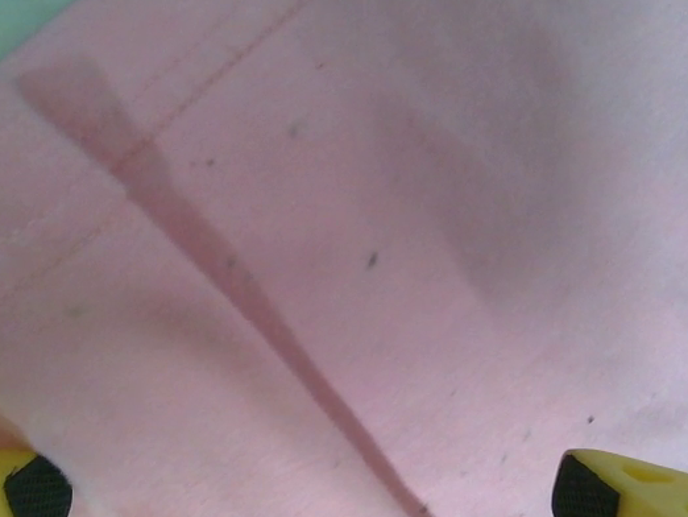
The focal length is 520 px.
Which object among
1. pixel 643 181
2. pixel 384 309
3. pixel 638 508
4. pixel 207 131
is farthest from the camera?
pixel 643 181

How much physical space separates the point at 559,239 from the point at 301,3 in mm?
82

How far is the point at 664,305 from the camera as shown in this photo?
0.491ft

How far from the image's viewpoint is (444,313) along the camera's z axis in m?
0.123

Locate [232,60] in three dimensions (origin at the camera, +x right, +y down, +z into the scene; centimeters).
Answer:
(-2.1, -3.7, 9.6)

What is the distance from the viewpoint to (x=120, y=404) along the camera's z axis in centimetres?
9.8

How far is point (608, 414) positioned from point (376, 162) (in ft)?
0.332

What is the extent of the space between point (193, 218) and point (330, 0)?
49 millimetres

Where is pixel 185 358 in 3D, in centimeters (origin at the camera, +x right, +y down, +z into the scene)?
(-3.2, 2.0, 10.1)

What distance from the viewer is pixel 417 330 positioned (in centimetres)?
12.1

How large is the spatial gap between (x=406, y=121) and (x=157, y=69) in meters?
0.050

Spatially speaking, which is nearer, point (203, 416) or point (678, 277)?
point (203, 416)

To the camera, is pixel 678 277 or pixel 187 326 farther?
pixel 678 277

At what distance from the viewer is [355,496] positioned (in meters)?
0.122

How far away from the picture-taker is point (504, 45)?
117mm

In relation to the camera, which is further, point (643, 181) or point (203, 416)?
point (643, 181)

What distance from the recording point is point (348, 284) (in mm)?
112

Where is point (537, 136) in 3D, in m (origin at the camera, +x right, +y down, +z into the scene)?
(0.044, -0.028, 0.124)

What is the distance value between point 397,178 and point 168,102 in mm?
49

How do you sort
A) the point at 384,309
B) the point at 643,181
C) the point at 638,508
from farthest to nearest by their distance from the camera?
the point at 643,181
the point at 384,309
the point at 638,508

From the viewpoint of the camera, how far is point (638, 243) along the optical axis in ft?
0.466

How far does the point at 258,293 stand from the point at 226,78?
0.137ft

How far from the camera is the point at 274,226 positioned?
10.4 cm
